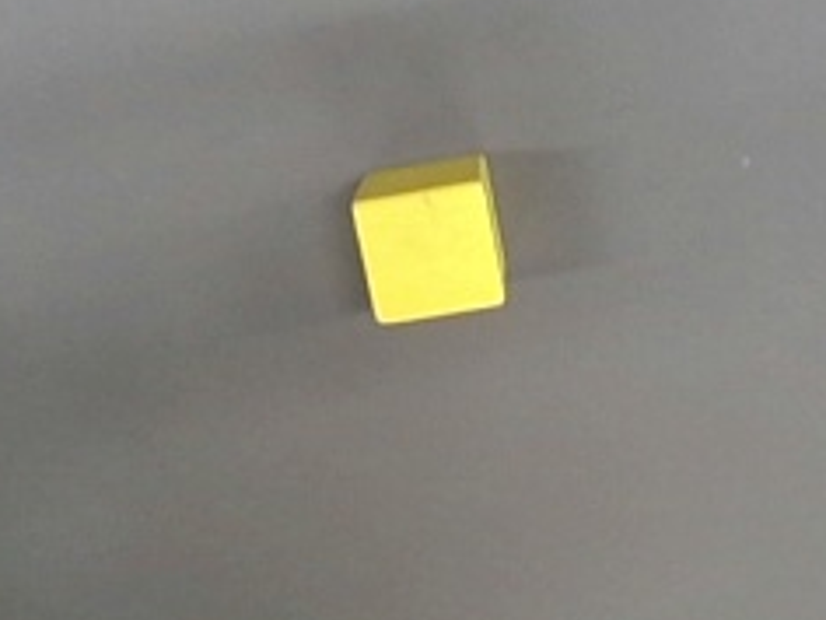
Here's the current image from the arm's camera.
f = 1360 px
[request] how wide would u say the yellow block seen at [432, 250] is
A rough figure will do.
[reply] ~2 inches
